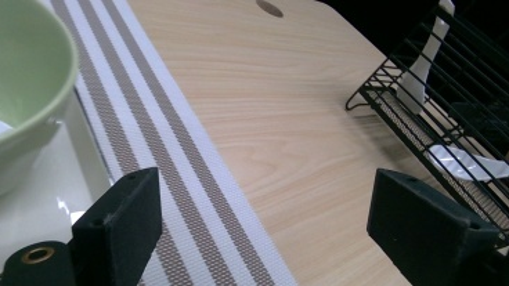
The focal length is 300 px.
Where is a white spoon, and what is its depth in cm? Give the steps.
Pixel: (462, 165)
Edge pixels: (476, 180), (481, 156)
Size in the image = √((481 − 476)² + (180 − 156)²) = 25 px
True size ≈ 2.4 cm
Distance = focal length × true size / size in the image = 300 × 2.4 / 25 = 28.8 cm
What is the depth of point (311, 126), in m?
0.30
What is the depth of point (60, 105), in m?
0.11
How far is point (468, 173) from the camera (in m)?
0.28
